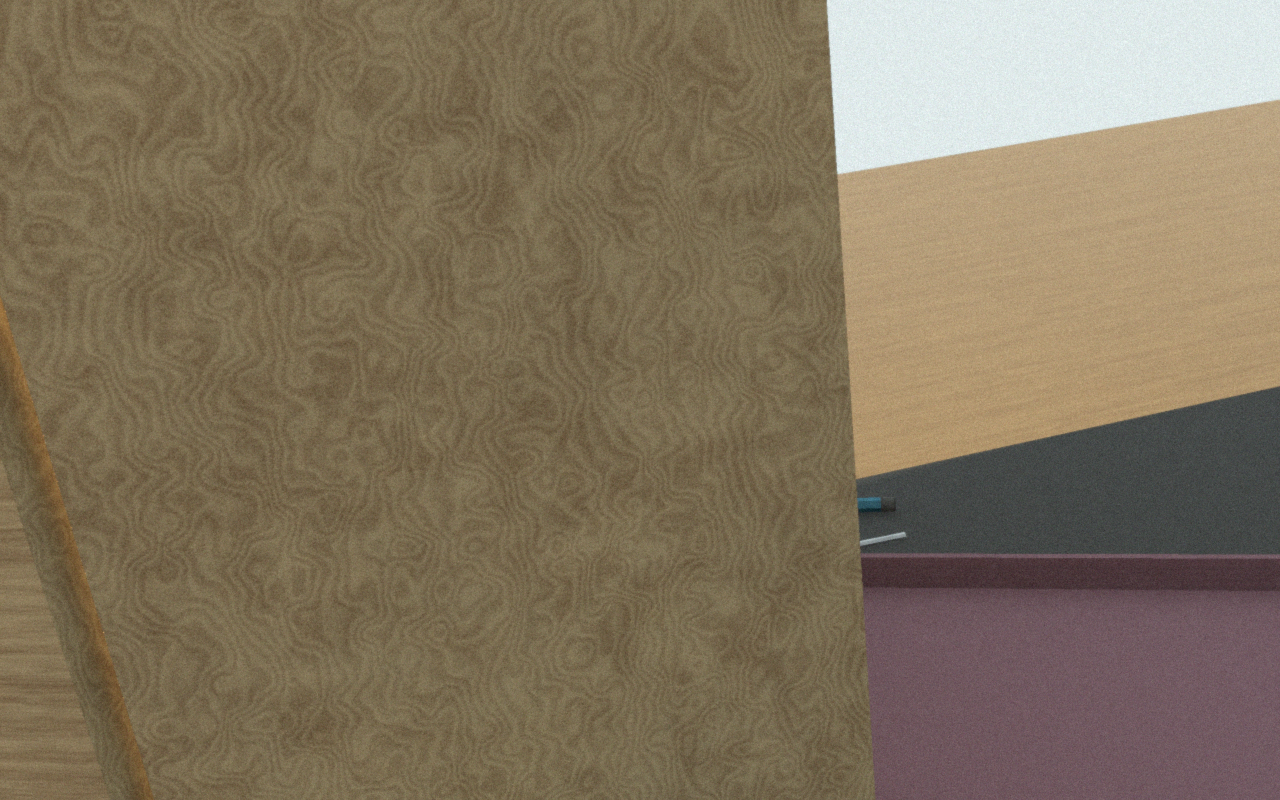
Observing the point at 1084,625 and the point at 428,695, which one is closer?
the point at 428,695

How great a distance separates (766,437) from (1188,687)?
1.176ft

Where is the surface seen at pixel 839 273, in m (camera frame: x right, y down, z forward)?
(0.051, -0.033, 0.327)

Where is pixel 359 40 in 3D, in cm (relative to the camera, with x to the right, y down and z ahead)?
(-5.9, -7.6, 26.8)

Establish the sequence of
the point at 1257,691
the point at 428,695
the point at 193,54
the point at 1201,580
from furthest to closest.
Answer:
1. the point at 1201,580
2. the point at 1257,691
3. the point at 428,695
4. the point at 193,54

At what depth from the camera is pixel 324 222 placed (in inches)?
10.89

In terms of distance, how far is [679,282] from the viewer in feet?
1.022

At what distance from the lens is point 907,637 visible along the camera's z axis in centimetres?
65.4

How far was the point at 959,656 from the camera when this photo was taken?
0.633 metres

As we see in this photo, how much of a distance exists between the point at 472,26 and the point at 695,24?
0.173ft

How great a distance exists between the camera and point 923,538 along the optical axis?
0.757 meters

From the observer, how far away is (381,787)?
0.323 metres

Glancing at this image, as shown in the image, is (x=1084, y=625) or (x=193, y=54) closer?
(x=193, y=54)

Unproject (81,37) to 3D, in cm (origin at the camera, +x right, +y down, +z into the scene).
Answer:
(-11.0, -7.1, 24.9)

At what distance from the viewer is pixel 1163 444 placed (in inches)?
33.07

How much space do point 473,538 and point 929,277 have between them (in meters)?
3.647

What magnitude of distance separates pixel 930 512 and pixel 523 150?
556 millimetres

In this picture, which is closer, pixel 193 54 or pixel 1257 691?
pixel 193 54

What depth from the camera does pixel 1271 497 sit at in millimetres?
755

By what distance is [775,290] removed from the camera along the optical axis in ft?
1.055

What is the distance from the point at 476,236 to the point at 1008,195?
15.294 feet

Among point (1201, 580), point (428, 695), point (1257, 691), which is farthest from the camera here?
point (1201, 580)

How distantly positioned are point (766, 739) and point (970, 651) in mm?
303
